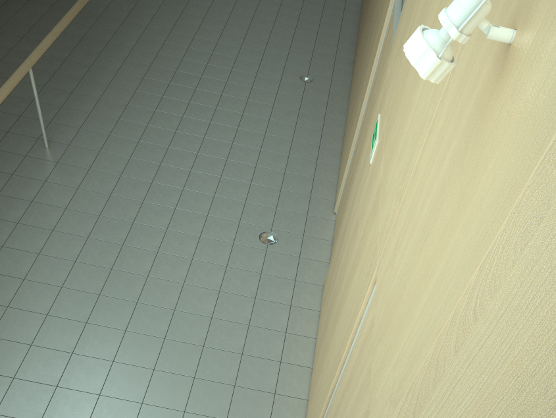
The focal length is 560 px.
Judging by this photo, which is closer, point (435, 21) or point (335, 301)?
point (435, 21)

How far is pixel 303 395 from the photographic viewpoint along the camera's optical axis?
4212mm

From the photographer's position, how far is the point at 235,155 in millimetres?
6621

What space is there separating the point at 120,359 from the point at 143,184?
2216mm

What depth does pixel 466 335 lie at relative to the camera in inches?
43.3

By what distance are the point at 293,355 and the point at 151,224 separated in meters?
1.97

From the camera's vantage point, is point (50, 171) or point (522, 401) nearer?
point (522, 401)

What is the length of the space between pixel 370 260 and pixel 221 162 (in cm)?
401

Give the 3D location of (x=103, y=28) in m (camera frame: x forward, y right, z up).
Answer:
(8.42, -2.30, 2.26)

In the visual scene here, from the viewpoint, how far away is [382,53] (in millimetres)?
4884

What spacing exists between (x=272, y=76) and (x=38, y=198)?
3675 millimetres

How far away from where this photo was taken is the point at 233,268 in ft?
17.2

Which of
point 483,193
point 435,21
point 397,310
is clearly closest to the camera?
point 483,193

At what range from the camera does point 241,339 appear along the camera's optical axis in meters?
4.58

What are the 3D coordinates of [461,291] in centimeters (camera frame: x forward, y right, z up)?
(121, 40, -17)

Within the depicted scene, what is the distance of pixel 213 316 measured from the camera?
473 cm

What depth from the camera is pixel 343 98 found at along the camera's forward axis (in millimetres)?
7938

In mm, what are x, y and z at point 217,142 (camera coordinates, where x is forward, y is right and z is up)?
(6766, -676, 702)

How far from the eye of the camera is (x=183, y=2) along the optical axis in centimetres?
940

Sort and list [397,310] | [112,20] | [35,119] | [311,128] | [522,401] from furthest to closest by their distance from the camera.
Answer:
[112,20], [311,128], [35,119], [397,310], [522,401]

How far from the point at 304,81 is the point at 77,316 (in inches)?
188

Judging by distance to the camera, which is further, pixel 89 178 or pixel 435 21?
pixel 89 178

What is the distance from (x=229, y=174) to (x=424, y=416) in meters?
5.25
